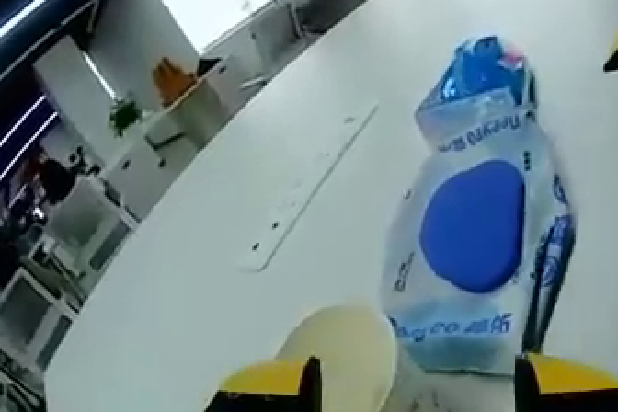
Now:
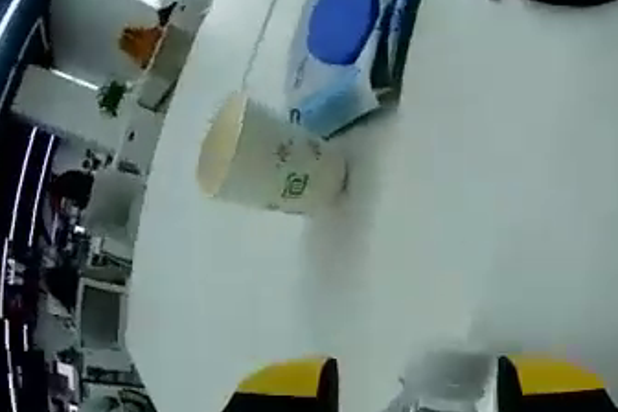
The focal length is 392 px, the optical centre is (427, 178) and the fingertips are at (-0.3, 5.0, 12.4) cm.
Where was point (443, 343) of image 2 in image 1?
out of view
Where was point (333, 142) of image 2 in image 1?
[434, 378]
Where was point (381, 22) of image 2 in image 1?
[534, 268]
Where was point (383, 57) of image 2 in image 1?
[534, 315]
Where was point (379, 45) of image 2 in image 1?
[532, 299]
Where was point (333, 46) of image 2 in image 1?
[459, 264]
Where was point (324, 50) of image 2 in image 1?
[444, 261]
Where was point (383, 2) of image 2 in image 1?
[530, 235]
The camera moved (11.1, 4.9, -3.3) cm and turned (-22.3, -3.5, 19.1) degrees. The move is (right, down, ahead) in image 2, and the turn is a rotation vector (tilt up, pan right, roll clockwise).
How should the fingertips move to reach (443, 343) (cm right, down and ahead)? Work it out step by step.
Match in image 1: out of view, so can't triangulate
Depth ≈ 17.8 cm
Right of the camera ≈ 0.8 cm
Down from the camera ≈ 8.0 cm
Offset = (right, down, depth) - fingertips = (0.8, 8.0, 17.8) - (-0.3, 5.0, 12.4) = (1.1, 3.0, 5.4) cm
Between the fingers? no
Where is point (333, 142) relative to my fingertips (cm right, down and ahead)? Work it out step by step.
Match in image 1: (434, 378)
Lens distortion: significant, but it mostly cancels in the depth
Without the rotation = (434, 378) rotated by (22.3, 3.5, -19.1) degrees = (491, 198)
Parallax in x = 491 - 333 = 158 px
Pixels from centre = 491 - 427 = 64 px
Depth = (focal length × move right - pixels from centre × move ahead) / parallax = (392 × 11.1 - 64 × (-3.3)) / 158 = (4351.2 - (-211.2)) / 158 = 4562.4 / 158 = 28.9 cm
Right of the camera ≈ -7.1 cm
Down from the camera ≈ -2.7 cm
Offset = (right, down, depth) - fingertips = (-7.1, -2.7, 28.9) - (-0.3, 5.0, 12.4) = (-6.8, -7.7, 16.5) cm
Between the fingers? no
